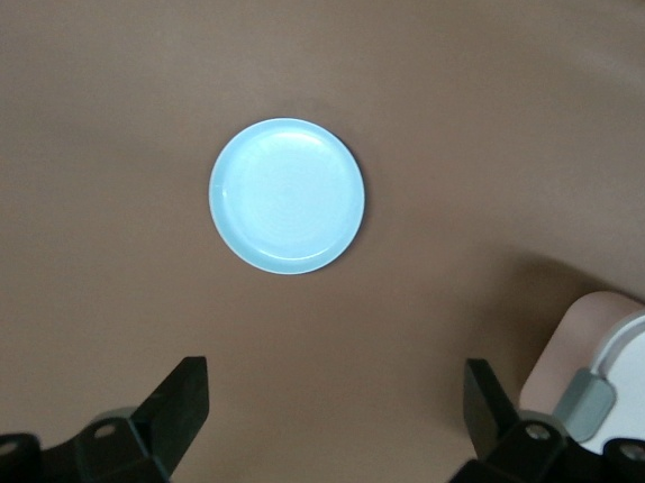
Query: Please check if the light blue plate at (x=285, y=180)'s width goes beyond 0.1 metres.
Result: Yes.
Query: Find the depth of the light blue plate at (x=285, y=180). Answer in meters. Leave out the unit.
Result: 0.524
